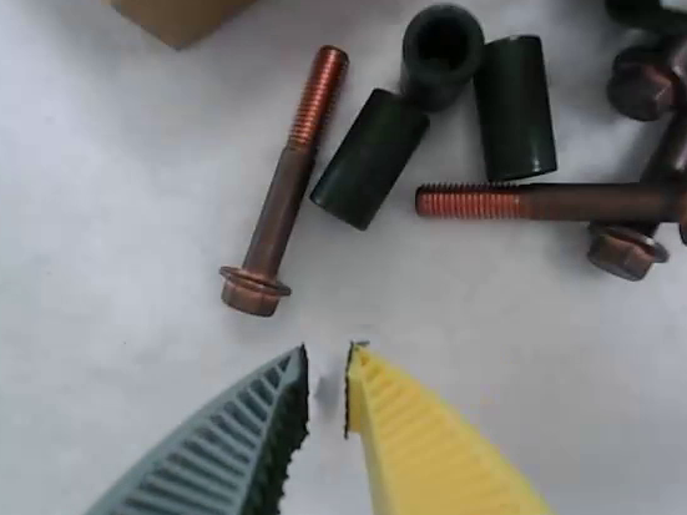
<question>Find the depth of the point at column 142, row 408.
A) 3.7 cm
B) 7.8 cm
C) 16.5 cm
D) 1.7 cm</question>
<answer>C</answer>
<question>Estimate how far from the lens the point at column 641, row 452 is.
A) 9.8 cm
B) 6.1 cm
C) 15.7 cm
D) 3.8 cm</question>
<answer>C</answer>
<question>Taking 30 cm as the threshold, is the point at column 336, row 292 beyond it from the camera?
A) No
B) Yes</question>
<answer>A</answer>
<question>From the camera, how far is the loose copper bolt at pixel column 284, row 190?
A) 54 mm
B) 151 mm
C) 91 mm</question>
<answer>B</answer>
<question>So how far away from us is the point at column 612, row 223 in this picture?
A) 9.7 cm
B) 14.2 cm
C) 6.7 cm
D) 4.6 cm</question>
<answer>B</answer>
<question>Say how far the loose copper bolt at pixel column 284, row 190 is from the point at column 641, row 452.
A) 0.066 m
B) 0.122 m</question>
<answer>B</answer>
